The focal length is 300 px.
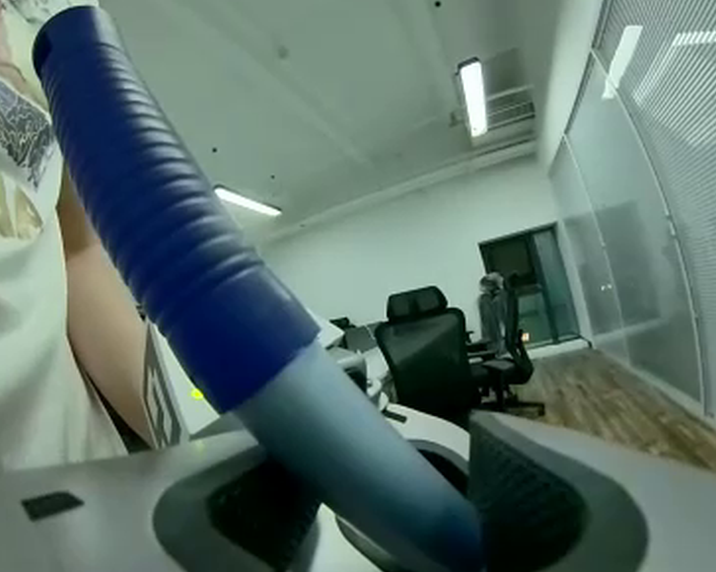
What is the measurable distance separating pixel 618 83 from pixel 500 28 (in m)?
1.832

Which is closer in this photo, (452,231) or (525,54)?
(525,54)

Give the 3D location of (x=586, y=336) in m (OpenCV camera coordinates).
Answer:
(3.017, 0.708, 3.287)

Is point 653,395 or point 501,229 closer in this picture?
point 653,395

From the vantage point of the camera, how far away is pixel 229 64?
7.333ft

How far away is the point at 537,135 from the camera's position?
3.097 meters

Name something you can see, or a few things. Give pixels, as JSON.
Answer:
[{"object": "handle", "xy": [346, 446]}]

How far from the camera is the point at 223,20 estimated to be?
182.0 centimetres

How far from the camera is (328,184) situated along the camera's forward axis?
463.6 cm

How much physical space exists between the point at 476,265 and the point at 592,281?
157.6 cm

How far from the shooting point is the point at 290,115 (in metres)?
3.048

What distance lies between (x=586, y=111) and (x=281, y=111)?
295.3 cm

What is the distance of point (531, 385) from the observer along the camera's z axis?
2645mm

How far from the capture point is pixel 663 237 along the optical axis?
1.202 metres

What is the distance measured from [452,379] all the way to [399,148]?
3610mm

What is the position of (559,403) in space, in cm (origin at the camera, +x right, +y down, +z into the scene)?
(162.1, 98.8, 204.4)

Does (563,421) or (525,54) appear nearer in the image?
(563,421)

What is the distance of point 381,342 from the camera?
1.616 metres
